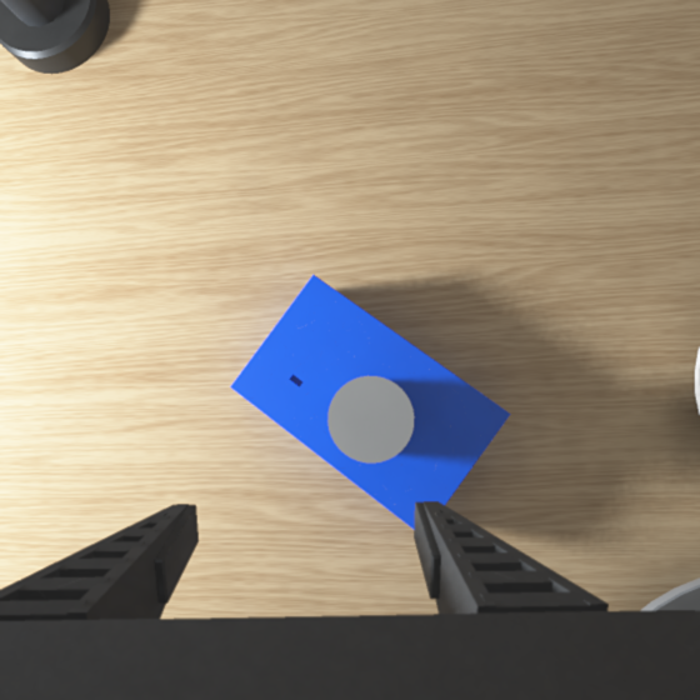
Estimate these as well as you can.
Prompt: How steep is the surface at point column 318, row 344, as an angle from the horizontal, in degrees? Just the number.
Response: 0

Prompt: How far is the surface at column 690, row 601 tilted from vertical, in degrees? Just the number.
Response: 67

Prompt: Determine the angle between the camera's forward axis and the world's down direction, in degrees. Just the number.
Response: 8

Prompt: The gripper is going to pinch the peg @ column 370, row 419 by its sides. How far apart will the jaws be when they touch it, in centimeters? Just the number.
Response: 4.4

